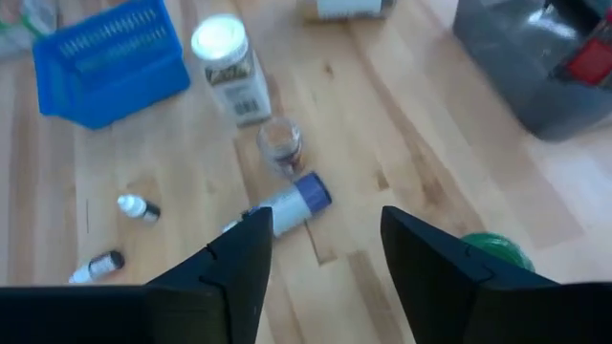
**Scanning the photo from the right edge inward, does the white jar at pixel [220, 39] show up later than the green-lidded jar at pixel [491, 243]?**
yes

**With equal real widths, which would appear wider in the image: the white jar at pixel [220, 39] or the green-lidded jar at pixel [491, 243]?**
the green-lidded jar

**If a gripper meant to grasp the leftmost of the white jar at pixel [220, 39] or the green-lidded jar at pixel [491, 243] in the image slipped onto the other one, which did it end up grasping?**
the green-lidded jar

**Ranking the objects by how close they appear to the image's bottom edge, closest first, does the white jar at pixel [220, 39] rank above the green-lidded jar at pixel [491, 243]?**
no

